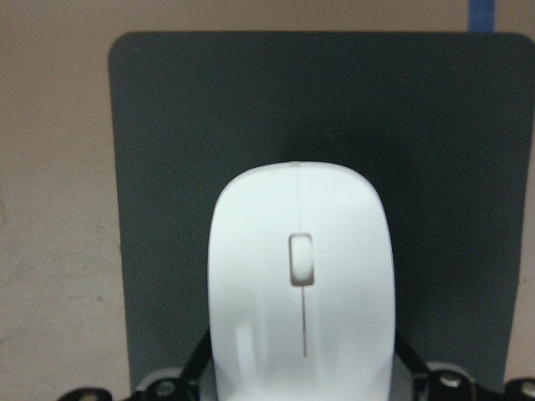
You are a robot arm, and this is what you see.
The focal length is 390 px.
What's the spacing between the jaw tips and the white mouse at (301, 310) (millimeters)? roughly 41 millimeters
